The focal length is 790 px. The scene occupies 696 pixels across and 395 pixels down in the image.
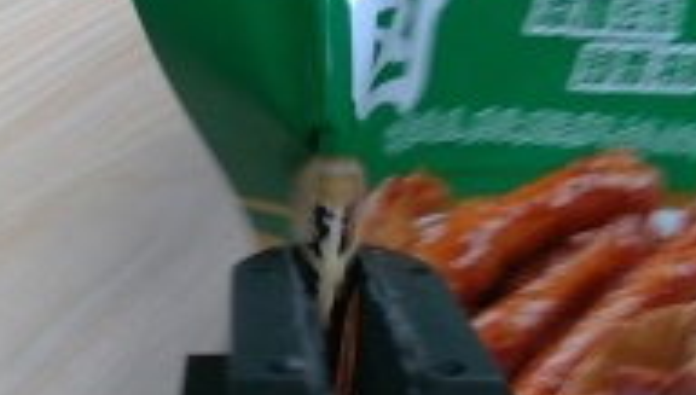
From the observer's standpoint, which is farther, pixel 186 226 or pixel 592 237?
pixel 186 226

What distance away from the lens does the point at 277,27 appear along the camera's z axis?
0.094 metres

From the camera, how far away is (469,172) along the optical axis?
0.372 ft

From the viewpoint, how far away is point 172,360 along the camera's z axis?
0.614ft

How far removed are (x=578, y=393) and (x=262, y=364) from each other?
0.055 metres

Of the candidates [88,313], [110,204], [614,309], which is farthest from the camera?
[110,204]

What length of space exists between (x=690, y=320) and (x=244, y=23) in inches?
3.39

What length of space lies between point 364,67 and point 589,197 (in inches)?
1.73

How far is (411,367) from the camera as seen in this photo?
77mm

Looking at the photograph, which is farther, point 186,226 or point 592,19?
point 186,226

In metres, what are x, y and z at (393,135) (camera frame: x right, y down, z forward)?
(0.005, -0.008, 0.104)

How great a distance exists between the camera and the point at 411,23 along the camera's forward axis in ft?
0.332

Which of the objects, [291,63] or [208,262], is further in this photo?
[208,262]

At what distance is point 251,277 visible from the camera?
0.096m

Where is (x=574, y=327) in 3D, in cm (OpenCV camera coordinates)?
(3.3, 1.9, 11.8)

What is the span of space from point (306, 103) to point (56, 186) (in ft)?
0.461

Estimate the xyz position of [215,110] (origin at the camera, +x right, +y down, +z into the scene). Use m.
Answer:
(-0.018, -0.012, 0.107)

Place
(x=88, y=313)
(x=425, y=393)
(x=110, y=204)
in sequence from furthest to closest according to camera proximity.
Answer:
(x=110, y=204) → (x=88, y=313) → (x=425, y=393)

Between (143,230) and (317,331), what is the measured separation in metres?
0.132

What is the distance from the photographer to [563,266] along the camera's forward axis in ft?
0.393

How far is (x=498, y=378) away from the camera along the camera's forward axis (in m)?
0.076

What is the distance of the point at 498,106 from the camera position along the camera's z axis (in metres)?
0.115
